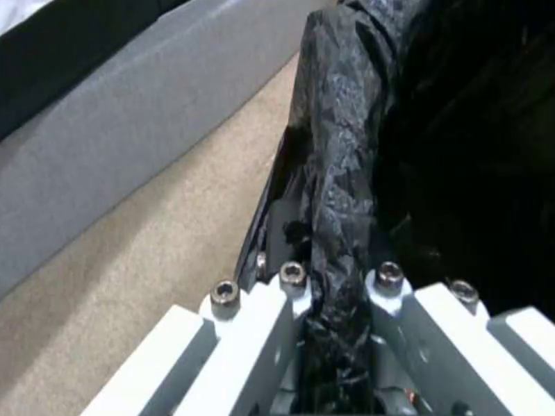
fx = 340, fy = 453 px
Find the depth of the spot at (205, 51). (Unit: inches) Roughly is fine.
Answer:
22
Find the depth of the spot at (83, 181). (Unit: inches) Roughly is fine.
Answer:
20
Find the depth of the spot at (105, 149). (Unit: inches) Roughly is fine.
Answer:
20
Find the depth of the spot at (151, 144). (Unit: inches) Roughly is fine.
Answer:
22
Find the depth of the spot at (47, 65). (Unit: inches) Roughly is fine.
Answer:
15
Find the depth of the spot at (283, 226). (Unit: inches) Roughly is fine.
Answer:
5
